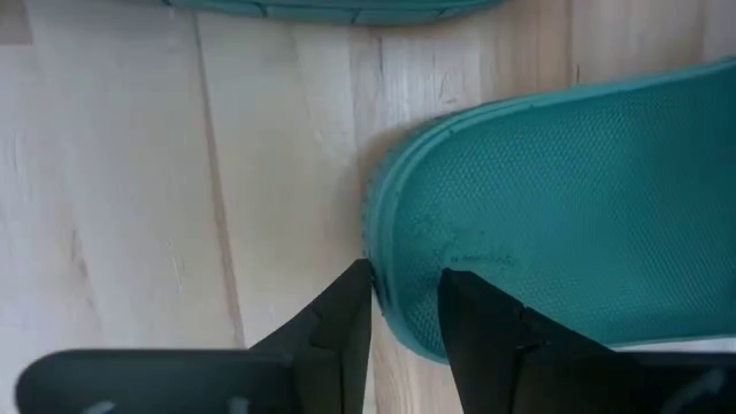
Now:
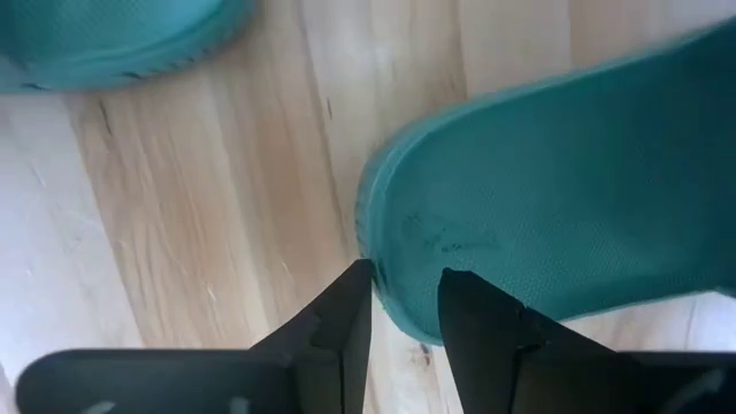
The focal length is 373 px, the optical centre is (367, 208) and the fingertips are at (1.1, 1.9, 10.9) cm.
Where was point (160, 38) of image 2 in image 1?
out of view
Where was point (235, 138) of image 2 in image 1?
[492, 90]
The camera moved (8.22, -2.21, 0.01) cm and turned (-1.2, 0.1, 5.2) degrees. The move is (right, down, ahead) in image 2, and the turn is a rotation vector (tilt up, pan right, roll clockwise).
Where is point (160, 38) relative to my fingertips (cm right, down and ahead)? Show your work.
Same point in image 1: out of view, so can't triangulate
Depth by eye ≈ 9.4 cm
Right of the camera = (x - centre x) * depth / focal length = (160 - 367) * 9.4 / 373 = -5.2 cm
Down from the camera = (y - centre y) * depth / focal length = (38 - 208) * 9.4 / 373 = -4.3 cm
From the fingertips = (right, down, depth) - fingertips = (-5.2, -4.3, 9.4) - (1.1, 1.9, 10.9) = (-6.3, -6.2, -1.5) cm
Between the fingers? no
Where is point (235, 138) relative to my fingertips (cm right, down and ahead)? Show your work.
Same point in image 1: (492, 90)
Lens distortion: small
With the camera's turn undone = (492, 90) rotated by (1.2, -0.1, -5.2) degrees = (481, 71)
Shift in x = 481 - 235 = 246 px
Pixels from centre = 481 - 367 = 114 px
Depth = (focal length * move right - pixels from centre * move ahead) / shift = (373 * 8.22 - 114 * 0.01) / 246 = (3066.06 - 1.14) / 246 = 3064.92 / 246 = 12.5 cm
Right of the camera = (x - centre x) * depth / focal length = (235 - 367) * 12.5 / 373 = -4.4 cm
Down from the camera = (y - centre y) * depth / focal length = (138 - 208) * 12.5 / 373 = -2.3 cm
From the fingertips = (right, down, depth) - fingertips = (-4.4, -2.3, 12.5) - (1.1, 1.9, 10.9) = (-5.5, -4.2, 1.6) cm
Between the fingers? no
